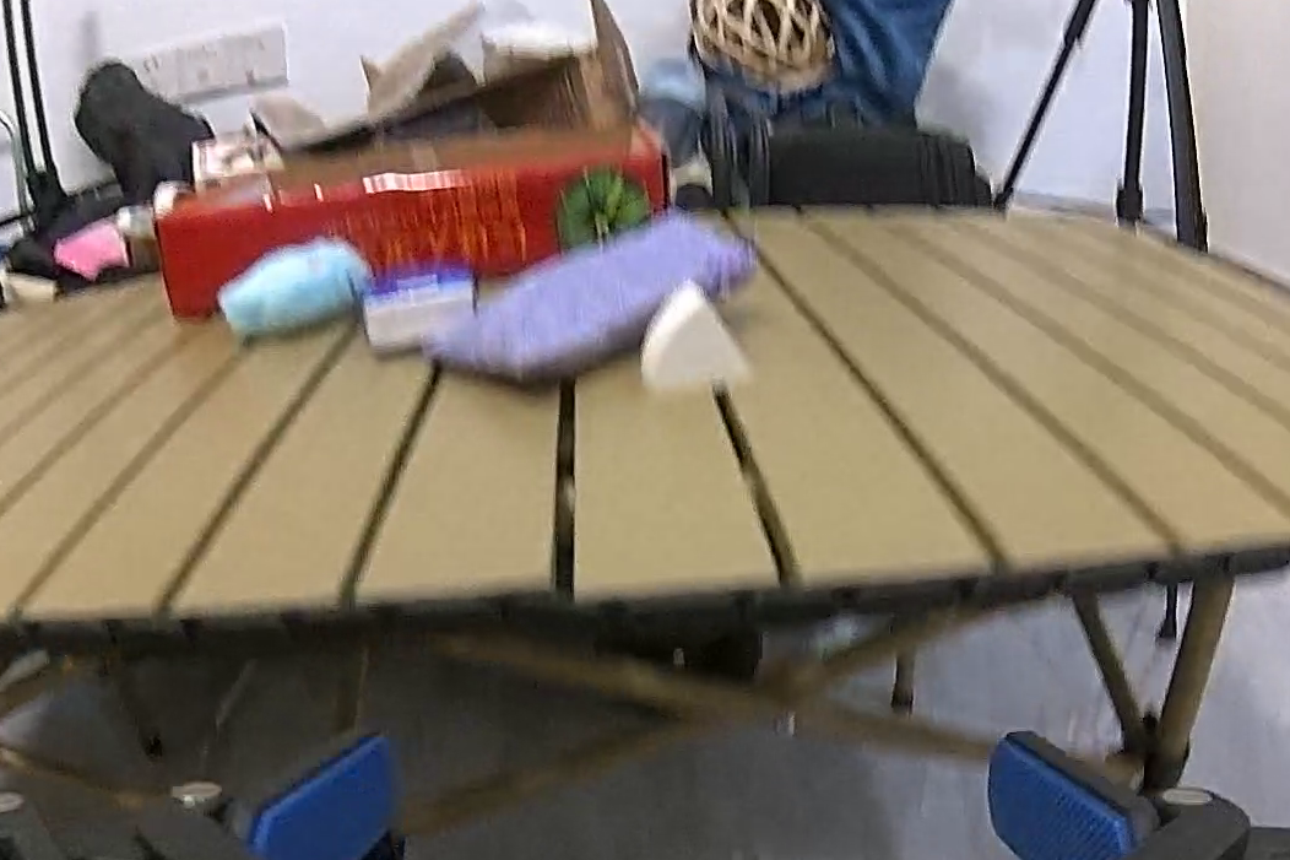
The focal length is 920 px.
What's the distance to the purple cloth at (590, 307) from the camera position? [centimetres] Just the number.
37.0
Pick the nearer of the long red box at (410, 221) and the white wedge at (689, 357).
white wedge
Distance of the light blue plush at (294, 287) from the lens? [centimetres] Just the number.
44.0
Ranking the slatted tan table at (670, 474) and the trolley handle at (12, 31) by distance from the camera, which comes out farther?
trolley handle
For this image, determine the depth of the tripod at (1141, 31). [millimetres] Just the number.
932
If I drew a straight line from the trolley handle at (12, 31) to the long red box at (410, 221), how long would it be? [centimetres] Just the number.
83.8
